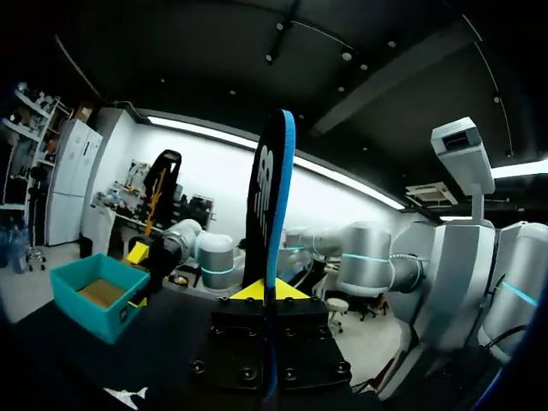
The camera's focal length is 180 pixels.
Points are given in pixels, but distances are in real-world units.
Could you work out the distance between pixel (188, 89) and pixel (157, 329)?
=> My estimate is 363 centimeters.
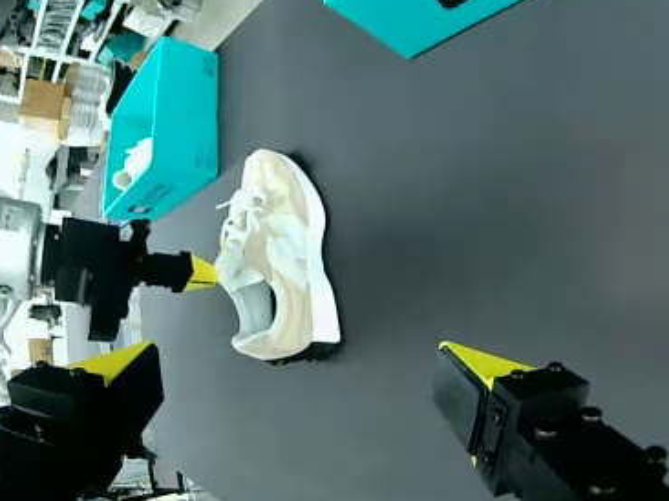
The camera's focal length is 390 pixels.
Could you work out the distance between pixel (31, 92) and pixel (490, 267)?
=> My estimate is 316 centimeters.
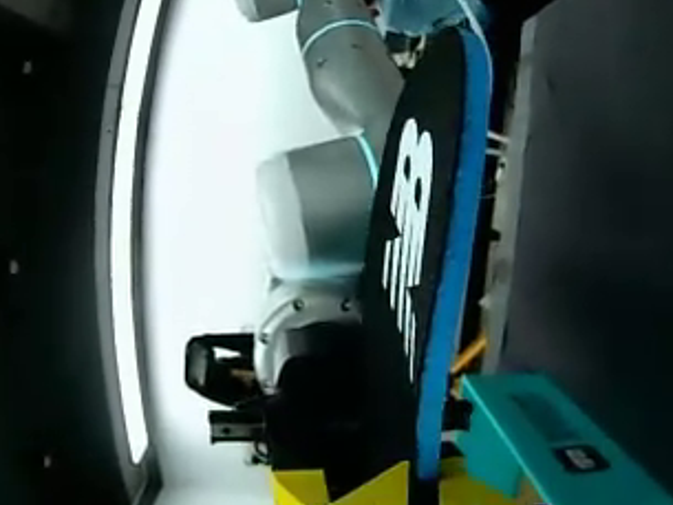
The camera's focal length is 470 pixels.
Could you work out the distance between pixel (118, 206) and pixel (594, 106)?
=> My estimate is 290 centimeters.
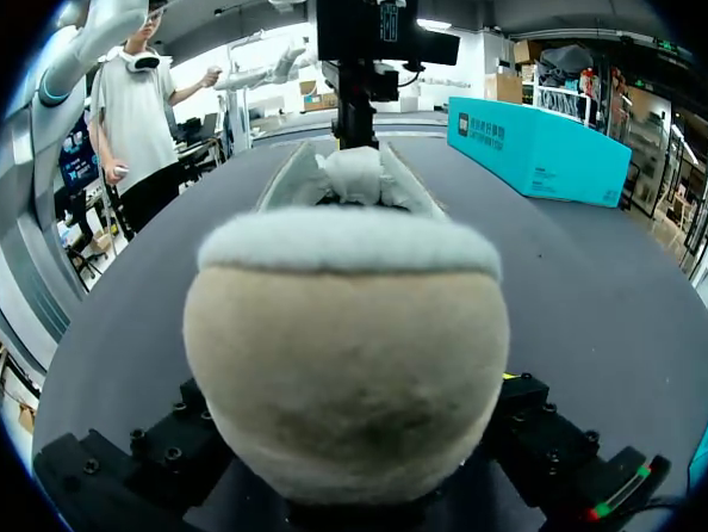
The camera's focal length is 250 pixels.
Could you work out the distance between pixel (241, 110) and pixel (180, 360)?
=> My estimate is 215 centimeters.
